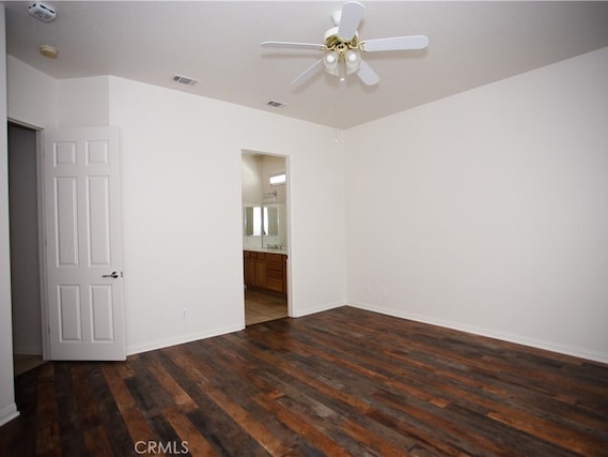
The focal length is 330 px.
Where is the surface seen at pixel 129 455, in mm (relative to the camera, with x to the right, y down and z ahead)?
(-1053, 1372, 2036)

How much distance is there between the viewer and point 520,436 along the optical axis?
212 centimetres

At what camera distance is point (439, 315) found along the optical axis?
14.5 ft

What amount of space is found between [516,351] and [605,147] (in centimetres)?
220

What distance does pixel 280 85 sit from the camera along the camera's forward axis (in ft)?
12.5

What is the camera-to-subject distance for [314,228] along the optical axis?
5.29m

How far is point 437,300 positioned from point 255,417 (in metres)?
2.99

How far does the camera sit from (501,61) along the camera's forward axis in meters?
3.29

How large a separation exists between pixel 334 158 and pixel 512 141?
2.65 metres

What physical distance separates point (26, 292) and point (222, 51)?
11.2 ft

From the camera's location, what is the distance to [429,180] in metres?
4.50

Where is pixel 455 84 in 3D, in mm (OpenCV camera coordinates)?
(1758, -1669, 3815)

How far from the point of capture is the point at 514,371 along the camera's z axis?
3.02 m

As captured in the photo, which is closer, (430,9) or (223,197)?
(430,9)

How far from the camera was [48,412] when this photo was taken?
2.53 m

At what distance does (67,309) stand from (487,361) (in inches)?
168

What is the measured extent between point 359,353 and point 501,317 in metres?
1.77

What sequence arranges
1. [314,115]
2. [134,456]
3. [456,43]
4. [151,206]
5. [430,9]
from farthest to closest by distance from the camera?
1. [314,115]
2. [151,206]
3. [456,43]
4. [430,9]
5. [134,456]

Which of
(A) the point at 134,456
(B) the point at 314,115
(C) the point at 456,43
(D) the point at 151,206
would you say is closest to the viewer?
(A) the point at 134,456

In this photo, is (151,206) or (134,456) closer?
(134,456)

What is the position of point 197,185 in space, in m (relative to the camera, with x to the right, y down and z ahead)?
(-1.31, -0.53, 4.11)

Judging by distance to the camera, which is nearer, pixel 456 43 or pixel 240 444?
pixel 240 444

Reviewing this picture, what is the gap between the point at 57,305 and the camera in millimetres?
3454
